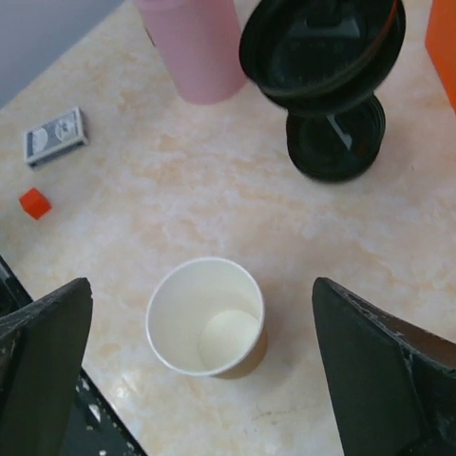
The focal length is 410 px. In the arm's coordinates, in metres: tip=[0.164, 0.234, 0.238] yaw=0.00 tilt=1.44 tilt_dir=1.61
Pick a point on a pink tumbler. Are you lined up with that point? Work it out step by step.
Pink tumbler: at (191, 26)
Going straight down, the gripper lands at: (287, 401)
Gap right in the image ≈ -0.050 m
Gap up in the image ≈ 0.354 m
Image right, in the arm's axes = (cos(yaw), sin(yaw)) = (cos(0.00), sin(0.00)) = (1.000, 0.000)
Image up, in the arm's axes = (-sin(yaw), cos(yaw)) = (0.000, 1.000)
Move = gap right * image right + gap up * image up = -0.050 * (1.000, 0.000) + 0.354 * (0.000, 1.000) = (-0.050, 0.354) m
New position = tip + move = (0.164, 0.234) + (-0.050, 0.354) = (0.114, 0.588) m
Length of the move = sqrt((-0.050)^2 + 0.354^2) = 0.358 m
Lined up (within 0.02 m)? 0.358 >= 0.02, so no
